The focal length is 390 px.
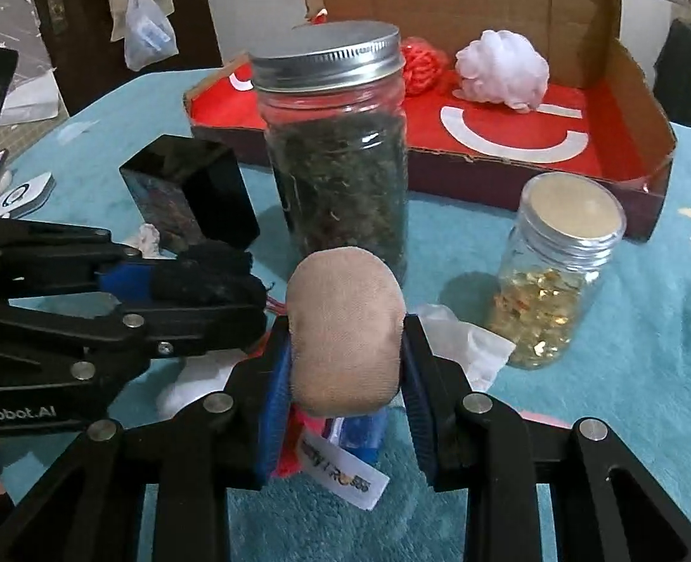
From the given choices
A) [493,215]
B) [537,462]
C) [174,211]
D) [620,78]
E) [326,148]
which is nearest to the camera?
[537,462]

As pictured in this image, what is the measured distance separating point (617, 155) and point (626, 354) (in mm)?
171

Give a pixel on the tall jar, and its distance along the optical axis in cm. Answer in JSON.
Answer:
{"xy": [335, 148], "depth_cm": 12.9}

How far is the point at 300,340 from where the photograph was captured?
0.355ft

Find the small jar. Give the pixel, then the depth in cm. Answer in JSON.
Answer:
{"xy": [560, 274], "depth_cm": 12.4}

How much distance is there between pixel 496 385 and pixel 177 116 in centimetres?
44.4

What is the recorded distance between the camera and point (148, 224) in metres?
0.223

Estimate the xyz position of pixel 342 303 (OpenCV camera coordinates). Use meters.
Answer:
(-0.001, 0.006, 0.109)

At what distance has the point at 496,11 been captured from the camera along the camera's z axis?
0.327 metres

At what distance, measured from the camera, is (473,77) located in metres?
0.309

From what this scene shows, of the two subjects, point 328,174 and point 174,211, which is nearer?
point 328,174

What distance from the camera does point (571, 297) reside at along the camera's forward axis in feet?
0.431

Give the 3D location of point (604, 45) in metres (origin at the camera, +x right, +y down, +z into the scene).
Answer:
(0.281, -0.240, 0.293)

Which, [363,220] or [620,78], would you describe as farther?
[620,78]

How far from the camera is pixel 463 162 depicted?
207 mm

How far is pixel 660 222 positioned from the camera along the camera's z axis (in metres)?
0.205

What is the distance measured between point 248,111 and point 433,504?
340 millimetres

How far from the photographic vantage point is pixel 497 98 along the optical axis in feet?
1.011

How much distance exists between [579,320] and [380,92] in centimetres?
12.3

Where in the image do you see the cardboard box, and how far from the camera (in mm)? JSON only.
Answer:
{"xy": [639, 78], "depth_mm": 200}
